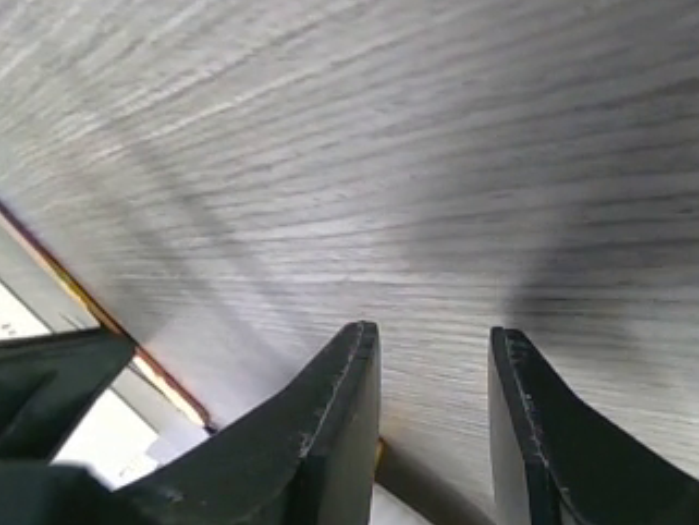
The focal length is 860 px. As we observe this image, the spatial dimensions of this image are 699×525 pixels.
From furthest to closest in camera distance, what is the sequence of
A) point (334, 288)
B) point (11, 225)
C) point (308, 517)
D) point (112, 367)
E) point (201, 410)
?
point (201, 410) > point (112, 367) > point (11, 225) > point (334, 288) > point (308, 517)

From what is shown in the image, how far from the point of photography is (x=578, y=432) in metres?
0.091

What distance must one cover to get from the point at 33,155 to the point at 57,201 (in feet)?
0.098

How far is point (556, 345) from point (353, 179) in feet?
0.147

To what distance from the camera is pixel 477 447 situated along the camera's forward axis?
0.695ft

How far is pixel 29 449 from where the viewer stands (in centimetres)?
39.1

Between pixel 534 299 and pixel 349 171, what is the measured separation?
38 mm

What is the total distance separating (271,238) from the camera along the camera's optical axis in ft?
0.635

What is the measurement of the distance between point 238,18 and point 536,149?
53mm

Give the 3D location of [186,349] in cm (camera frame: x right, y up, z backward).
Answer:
(-6.5, -3.5, -35.3)

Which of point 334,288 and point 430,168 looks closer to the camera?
point 430,168

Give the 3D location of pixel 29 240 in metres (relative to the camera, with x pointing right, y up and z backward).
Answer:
(-0.137, 0.010, -0.383)

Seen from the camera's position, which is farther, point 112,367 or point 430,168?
point 112,367

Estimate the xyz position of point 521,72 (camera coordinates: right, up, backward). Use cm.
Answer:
(2.0, 2.2, -9.8)

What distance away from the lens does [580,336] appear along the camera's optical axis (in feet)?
0.447

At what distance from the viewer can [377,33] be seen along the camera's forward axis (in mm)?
111

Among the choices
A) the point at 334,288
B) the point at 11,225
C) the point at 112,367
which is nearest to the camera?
the point at 334,288

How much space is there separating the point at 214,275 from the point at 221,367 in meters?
0.096

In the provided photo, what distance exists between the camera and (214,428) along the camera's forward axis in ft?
1.526

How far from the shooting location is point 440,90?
111mm

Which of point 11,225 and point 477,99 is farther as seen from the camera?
point 11,225

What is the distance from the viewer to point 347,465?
101mm
